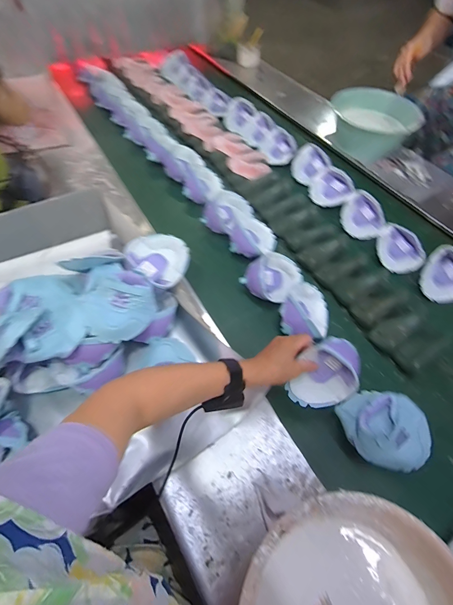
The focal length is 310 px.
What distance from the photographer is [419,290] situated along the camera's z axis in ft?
2.75

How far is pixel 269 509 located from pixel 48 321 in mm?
521

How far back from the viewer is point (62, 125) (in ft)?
4.11

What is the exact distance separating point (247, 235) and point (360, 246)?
1.079 feet

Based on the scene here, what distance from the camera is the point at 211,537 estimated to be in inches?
19.80

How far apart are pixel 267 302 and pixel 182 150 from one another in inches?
26.98

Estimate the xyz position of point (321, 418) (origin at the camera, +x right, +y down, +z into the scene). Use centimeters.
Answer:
(25.7, 31.3, 83.0)

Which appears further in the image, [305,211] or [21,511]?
[305,211]

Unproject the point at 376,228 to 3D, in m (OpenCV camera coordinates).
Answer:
(0.463, -0.227, 0.943)

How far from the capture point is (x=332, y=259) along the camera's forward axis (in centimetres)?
84.6

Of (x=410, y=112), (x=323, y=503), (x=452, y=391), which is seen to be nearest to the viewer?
(x=323, y=503)

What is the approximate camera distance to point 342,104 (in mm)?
1231

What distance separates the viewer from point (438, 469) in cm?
57.2

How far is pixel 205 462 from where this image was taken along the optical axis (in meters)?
0.56

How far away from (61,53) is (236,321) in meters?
1.63

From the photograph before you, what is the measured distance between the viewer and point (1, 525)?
174 millimetres

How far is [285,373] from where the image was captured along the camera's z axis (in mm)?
489

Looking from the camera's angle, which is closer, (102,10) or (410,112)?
(410,112)

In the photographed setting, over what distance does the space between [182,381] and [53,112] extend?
1463 millimetres

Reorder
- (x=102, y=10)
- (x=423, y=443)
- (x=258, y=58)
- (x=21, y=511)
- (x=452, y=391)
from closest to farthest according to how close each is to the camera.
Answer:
(x=21, y=511), (x=423, y=443), (x=452, y=391), (x=102, y=10), (x=258, y=58)

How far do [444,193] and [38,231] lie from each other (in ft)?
4.14

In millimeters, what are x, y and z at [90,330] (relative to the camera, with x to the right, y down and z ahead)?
(-255, 53, 575)

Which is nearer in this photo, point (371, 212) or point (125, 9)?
point (371, 212)
